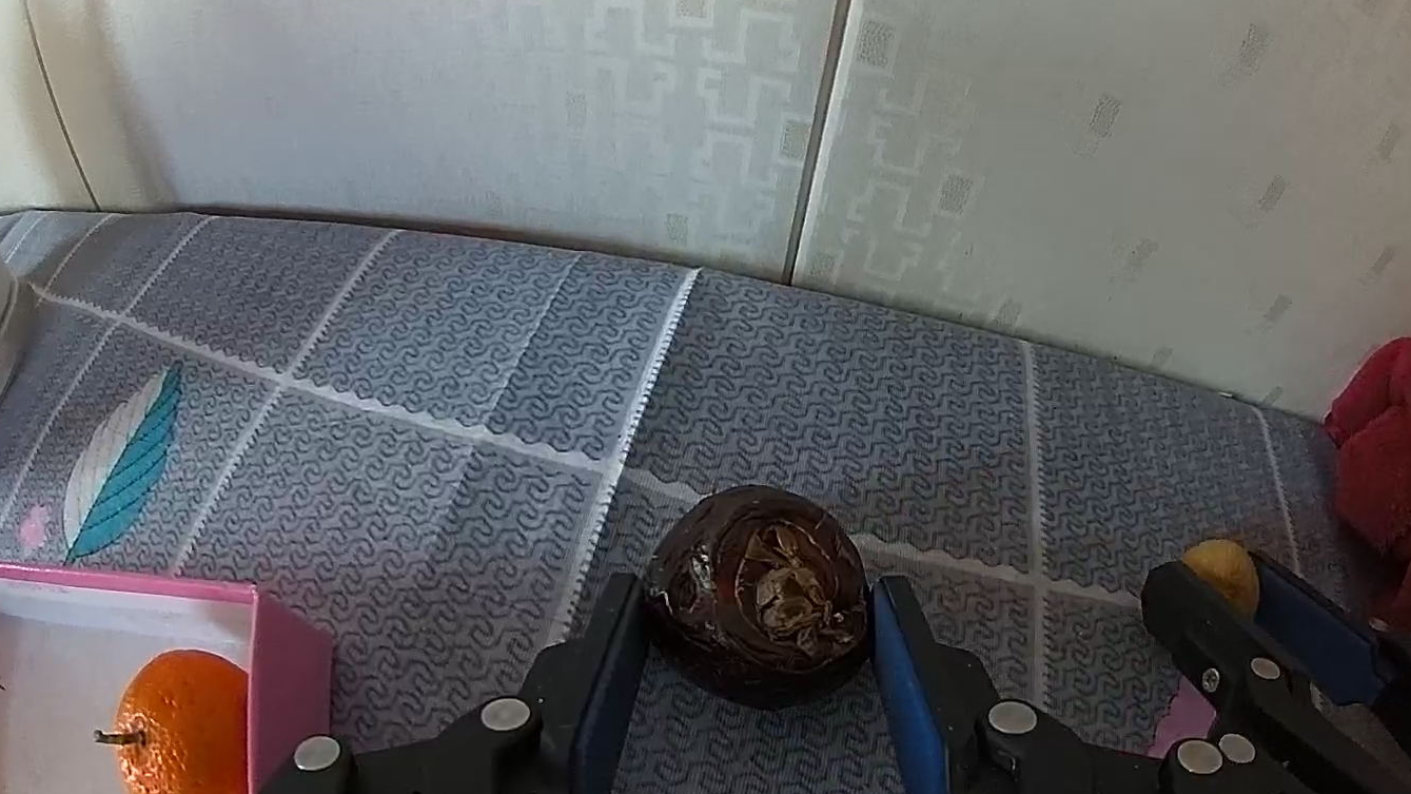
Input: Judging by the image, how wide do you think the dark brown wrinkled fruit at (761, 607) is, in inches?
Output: around 1.5 in
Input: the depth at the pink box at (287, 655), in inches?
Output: around 3.5 in
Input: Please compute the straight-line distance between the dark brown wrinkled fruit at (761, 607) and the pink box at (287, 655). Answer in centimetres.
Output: around 8.8 cm
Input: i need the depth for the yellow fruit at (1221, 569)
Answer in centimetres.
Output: around 12.5 cm
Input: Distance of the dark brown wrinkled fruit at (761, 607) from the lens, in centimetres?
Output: around 10.6 cm
